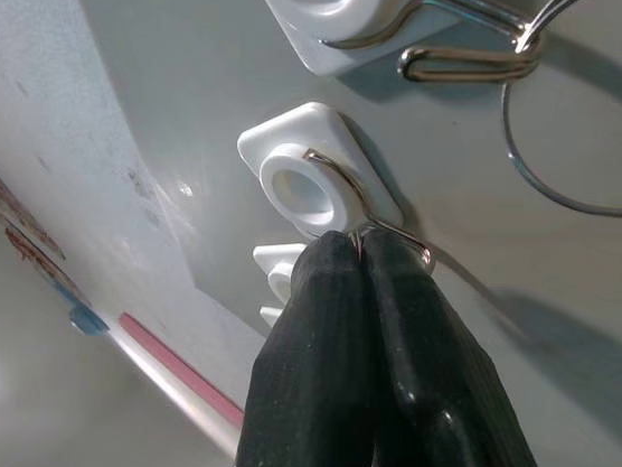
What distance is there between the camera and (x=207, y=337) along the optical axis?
1.409ft

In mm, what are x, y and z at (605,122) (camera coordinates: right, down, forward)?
(46, -17, 68)

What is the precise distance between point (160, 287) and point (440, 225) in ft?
1.107

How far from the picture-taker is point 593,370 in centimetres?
11.2

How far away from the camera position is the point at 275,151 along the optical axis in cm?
11.9

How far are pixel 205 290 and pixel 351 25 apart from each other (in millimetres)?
256

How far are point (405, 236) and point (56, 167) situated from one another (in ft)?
1.080

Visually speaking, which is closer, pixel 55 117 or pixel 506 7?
pixel 506 7

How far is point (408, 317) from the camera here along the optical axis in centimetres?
6.6

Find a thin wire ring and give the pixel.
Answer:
(595, 128)

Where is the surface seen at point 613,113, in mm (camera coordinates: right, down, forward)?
(46, -18, 67)

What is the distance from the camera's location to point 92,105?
22.3cm

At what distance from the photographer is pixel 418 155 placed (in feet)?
0.321

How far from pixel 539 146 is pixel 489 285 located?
47 millimetres

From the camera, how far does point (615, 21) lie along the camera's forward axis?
0.059 meters

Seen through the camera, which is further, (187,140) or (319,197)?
(187,140)

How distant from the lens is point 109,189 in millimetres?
302

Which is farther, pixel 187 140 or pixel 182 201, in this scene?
pixel 182 201
